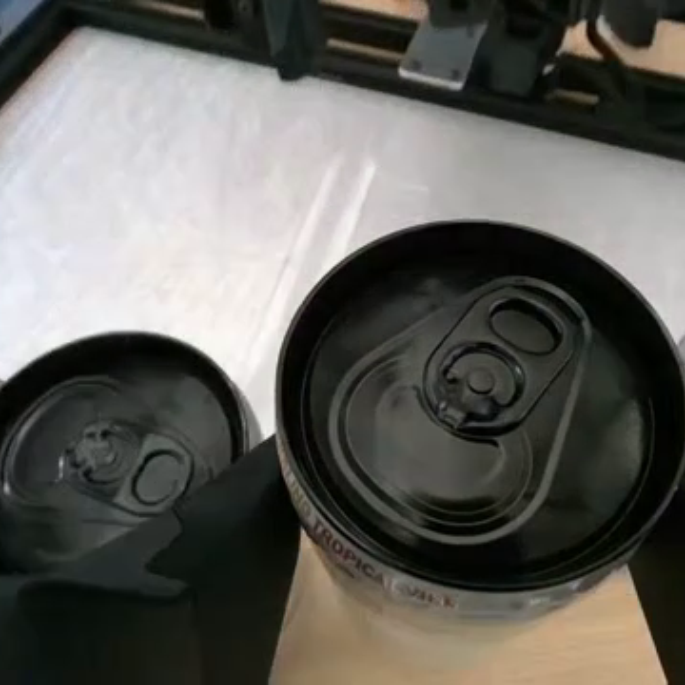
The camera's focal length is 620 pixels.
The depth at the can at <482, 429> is 0.08 meters.
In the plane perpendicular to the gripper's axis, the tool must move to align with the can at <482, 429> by 0.00 meters right and 0.02 meters up.
